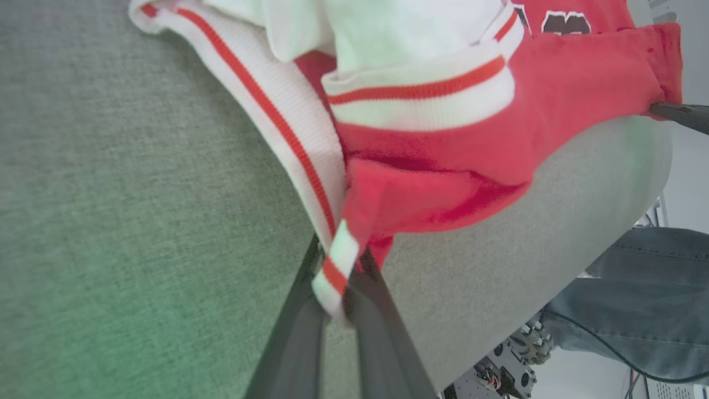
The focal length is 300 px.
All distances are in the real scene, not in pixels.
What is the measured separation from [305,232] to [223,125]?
5.2 cm

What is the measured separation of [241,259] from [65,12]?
102 millimetres

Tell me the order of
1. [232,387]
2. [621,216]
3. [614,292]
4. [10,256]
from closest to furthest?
[10,256]
[232,387]
[621,216]
[614,292]

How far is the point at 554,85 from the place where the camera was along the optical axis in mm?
201

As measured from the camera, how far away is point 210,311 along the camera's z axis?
0.354 ft

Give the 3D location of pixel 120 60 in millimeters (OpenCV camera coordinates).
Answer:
(-79, -47, 95)

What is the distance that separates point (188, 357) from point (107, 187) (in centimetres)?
6.4

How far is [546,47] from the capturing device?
0.687 feet

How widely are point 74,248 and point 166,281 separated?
0.029 meters

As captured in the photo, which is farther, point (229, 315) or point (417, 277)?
point (417, 277)

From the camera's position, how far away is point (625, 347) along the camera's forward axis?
60.5cm

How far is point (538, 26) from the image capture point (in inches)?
8.22

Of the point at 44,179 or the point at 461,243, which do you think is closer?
the point at 44,179

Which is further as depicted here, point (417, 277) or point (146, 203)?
point (417, 277)

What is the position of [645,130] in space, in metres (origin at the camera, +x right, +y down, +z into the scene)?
(0.314, -0.074, 0.317)

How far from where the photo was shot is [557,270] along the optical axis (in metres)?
0.222

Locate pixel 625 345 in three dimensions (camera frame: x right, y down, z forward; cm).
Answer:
(53.9, 29.0, 60.4)

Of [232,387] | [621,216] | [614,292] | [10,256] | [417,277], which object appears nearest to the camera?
[10,256]

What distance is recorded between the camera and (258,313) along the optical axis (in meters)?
0.116

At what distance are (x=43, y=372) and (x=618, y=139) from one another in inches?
15.88

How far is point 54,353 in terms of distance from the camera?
8.7 cm

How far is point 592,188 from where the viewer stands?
247 millimetres

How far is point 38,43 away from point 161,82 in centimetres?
3.7
